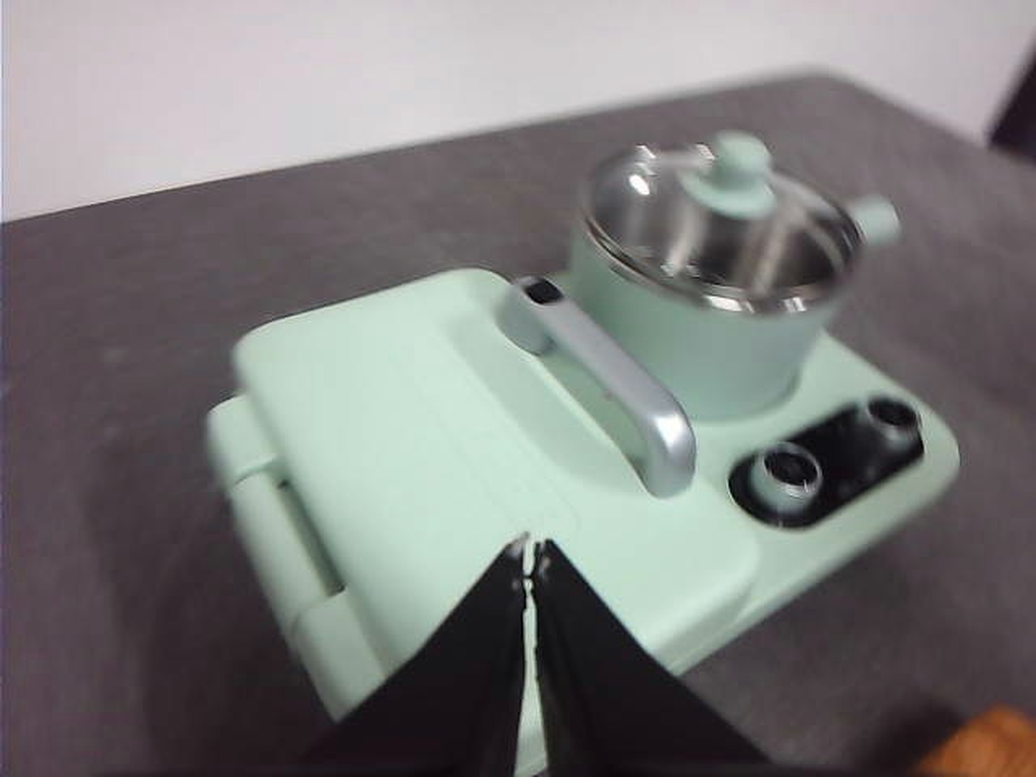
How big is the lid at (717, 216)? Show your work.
Actual size ≈ 15.6 cm
Edge pixels: (594, 173), (852, 263)
Apparent size = sqrt((852 - 594)^2 + (263 - 173)^2) = 273 px
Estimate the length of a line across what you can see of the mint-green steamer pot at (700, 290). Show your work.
Actual size ≈ 15.8 cm
Edge pixels: (592, 174), (820, 330)
Apparent size = sqrt((820 - 592)^2 + (330 - 174)^2) = 276 px
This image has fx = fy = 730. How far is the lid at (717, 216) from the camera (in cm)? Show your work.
Distance from the camera = focal length * actual size / apparent size = 730 * 15.6 / 273 = 41.7 cm
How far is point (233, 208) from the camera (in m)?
0.631
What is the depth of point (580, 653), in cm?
8.5
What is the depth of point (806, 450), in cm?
40.8
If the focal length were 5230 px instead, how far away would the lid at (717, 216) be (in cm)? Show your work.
Distance from the camera = focal length * actual size / apparent size = 5230 * 15.6 / 273 = 298.9 cm
